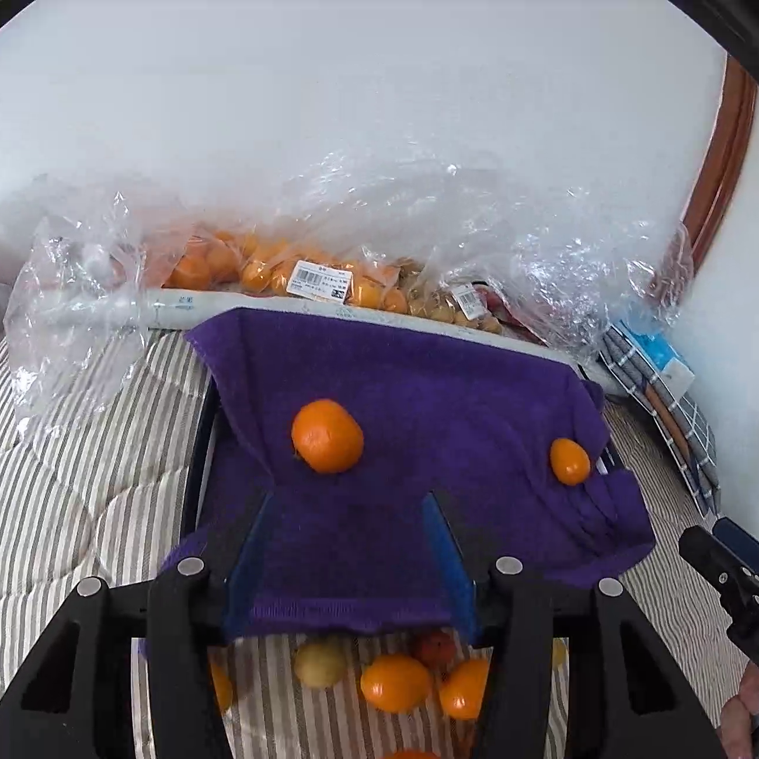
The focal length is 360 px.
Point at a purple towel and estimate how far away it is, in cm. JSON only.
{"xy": [445, 397], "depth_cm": 28.4}
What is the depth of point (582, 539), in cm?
21.7
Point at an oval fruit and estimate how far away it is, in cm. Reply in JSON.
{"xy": [568, 462], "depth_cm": 24.3}
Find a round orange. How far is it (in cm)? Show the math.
Pixel: (326, 435)
Endpoints: (299, 411), (354, 464)
Span in the image = √((354 - 299)² + (464 - 411)²) = 76 px
Actual span ≈ 4.3 cm
Depth = focal length × actual span / span in the image = 360 × 4.3 / 76 = 20.4 cm
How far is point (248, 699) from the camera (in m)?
0.12
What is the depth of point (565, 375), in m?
0.31
